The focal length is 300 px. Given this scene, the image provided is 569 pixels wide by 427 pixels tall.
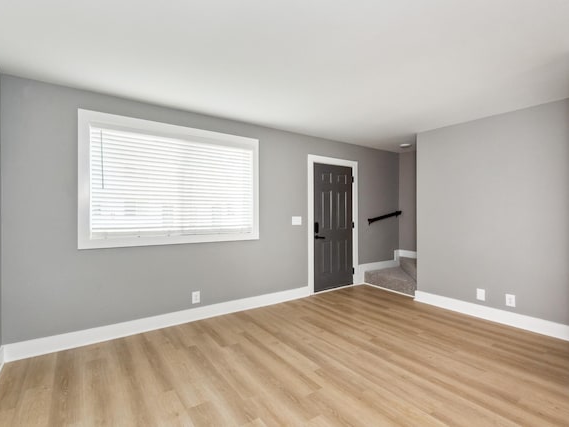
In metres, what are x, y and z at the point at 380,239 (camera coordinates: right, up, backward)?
(1.80, -0.49, -5.47)

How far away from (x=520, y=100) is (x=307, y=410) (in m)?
3.56

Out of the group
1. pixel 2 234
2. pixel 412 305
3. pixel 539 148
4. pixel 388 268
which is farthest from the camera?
pixel 388 268

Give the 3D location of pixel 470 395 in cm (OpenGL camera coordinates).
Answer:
(131, -128, -204)

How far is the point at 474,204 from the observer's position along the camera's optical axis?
12.0 ft

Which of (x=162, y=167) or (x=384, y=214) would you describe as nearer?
(x=162, y=167)

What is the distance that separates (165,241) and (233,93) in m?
1.75

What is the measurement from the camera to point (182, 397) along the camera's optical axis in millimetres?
2078

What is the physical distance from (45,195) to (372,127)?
12.4 ft

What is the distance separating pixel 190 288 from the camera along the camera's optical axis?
3501 mm

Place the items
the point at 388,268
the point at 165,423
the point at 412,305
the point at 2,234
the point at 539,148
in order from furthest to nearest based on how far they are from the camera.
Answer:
the point at 388,268
the point at 412,305
the point at 539,148
the point at 2,234
the point at 165,423

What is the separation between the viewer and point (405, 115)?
3.56 m

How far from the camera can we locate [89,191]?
290cm

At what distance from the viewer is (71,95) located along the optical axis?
9.37ft

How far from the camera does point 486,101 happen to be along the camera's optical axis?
3075 millimetres

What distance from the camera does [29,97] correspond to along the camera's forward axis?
8.79 feet

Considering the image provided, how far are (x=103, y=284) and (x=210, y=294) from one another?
3.75 feet

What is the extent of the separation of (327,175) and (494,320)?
115 inches

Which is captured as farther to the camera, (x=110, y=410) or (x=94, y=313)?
(x=94, y=313)

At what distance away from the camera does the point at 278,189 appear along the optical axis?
13.9 feet

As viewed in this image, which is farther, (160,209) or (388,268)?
(388,268)

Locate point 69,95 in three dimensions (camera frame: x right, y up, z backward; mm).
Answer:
(-2029, 1116, -2848)

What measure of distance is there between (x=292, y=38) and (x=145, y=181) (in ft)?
6.99
